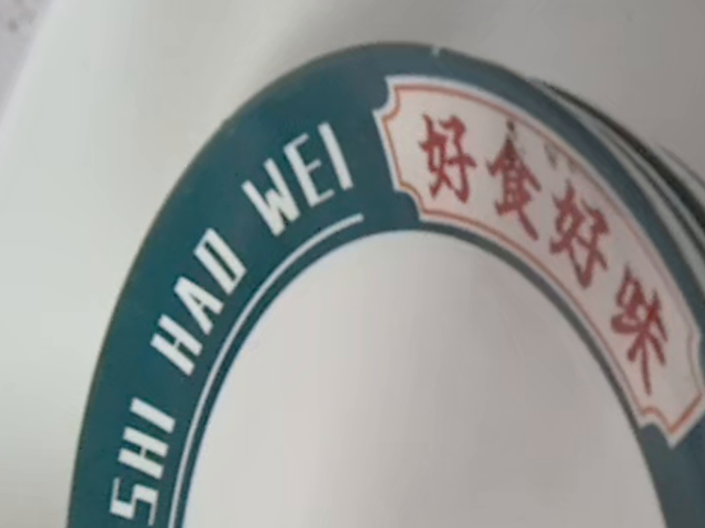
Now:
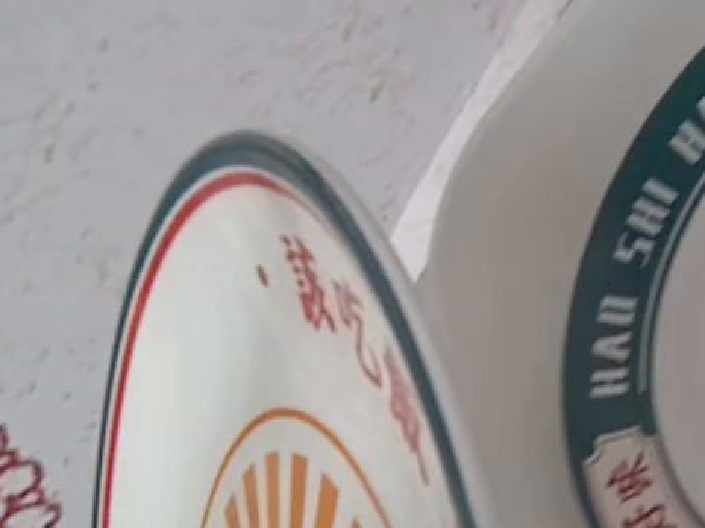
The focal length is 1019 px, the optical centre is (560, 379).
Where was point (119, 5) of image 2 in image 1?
out of view
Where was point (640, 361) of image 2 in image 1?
out of view
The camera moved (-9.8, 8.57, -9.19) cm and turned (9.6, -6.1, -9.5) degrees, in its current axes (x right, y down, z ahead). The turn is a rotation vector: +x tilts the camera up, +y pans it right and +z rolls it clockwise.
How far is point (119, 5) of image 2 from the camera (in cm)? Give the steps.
In image 1: out of view, so can't triangulate
Depth ~ 41.8 cm
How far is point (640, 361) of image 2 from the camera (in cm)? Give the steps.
In image 1: out of view, so can't triangulate
Depth ~ 30.9 cm
